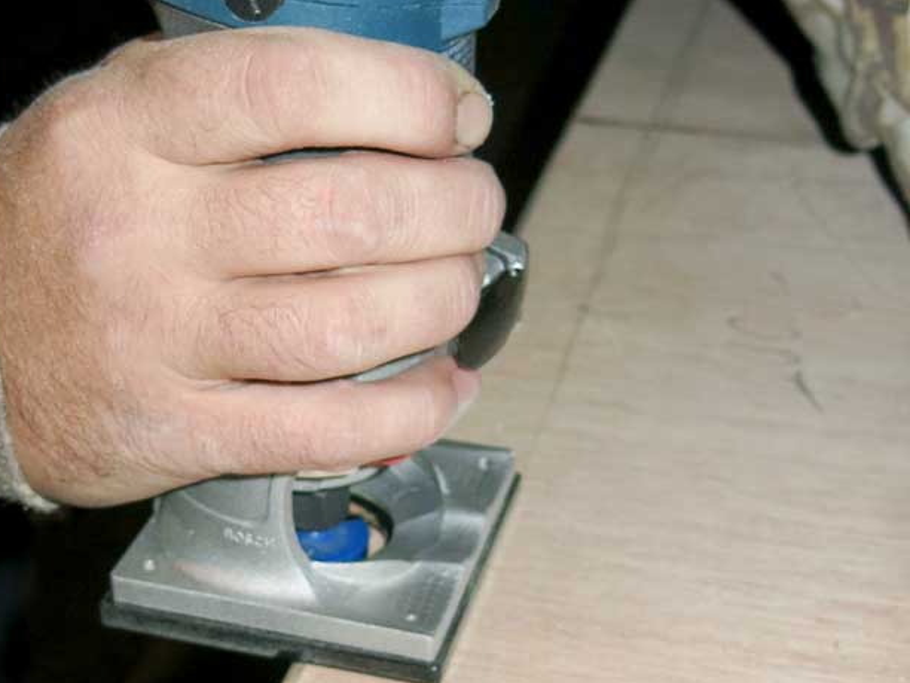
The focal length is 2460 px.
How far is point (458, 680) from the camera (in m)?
0.584
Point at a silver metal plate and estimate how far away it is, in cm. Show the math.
Pixel: (302, 600)
Edge pixels: (103, 603), (491, 543)
Span in pixels = √((491 − 103)² + (603 − 543)²) = 393 px
True span ≈ 9.7 cm
Distance = focal length × true span / span in pixels = 2460 × 9.7 / 393 = 60.7 cm
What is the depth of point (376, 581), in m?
0.605
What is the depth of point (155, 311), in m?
0.559
